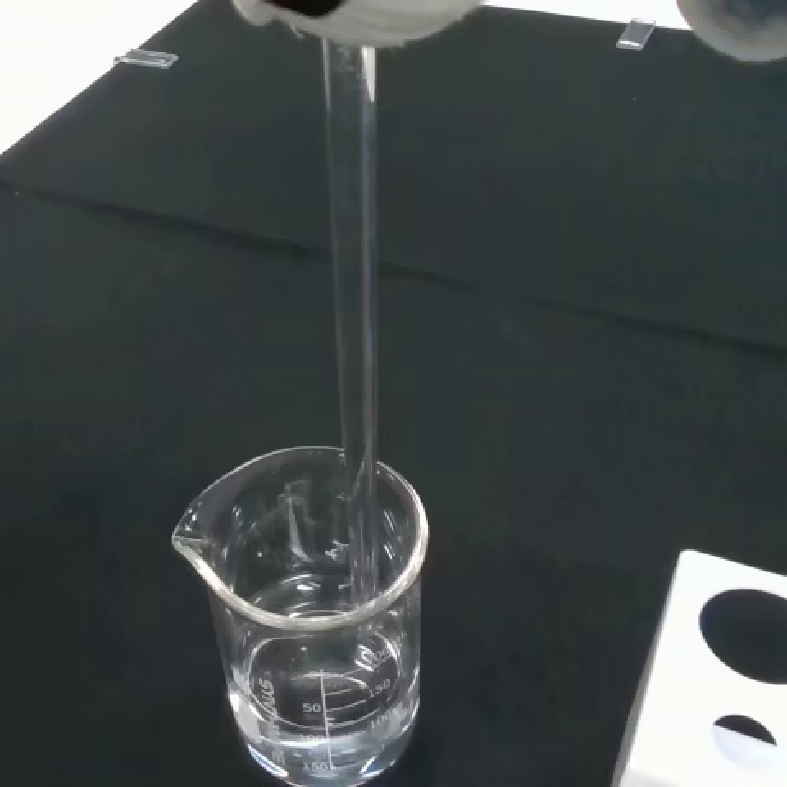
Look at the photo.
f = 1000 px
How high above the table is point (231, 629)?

About 7.7 cm.

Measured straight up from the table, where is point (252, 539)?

About 6.9 cm.

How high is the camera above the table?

About 32.5 cm.

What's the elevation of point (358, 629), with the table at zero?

About 8.4 cm.

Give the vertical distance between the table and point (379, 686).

About 4.8 cm.

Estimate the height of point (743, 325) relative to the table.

About 0.0 cm.

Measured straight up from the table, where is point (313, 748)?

About 2.7 cm.

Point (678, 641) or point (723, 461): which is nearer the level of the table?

Point (723, 461).

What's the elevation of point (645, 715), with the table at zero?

About 8.8 cm.

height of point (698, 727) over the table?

About 8.8 cm.

